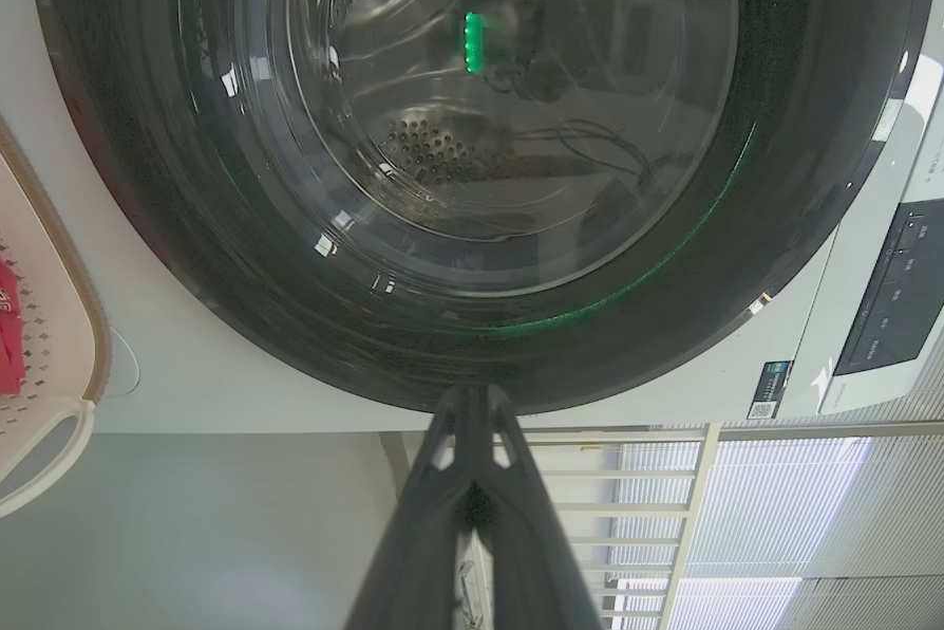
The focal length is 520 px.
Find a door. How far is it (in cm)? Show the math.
Location: (800, 156)
Edges: (104, 180), (850, 180)
Span in pixels = 850 - 104 = 746 px
Real span ≈ 46.4 cm
Depth = focal length * real span / span in pixels = 520 * 46.4 / 746 = 32.3 cm
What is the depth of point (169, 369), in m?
0.439
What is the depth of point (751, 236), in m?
0.339
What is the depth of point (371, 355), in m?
0.404
